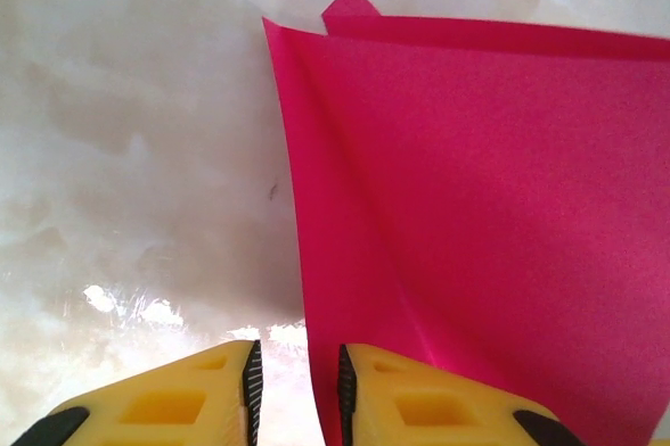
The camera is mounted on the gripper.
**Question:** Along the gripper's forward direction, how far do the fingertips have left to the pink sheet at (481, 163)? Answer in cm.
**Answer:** Around 3.7 cm

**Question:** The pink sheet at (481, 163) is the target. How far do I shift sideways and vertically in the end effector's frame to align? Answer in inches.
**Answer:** 1.8 in right, 1.2 in up

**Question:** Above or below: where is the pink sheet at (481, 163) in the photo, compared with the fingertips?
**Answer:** Above

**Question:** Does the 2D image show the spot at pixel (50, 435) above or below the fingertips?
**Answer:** Below

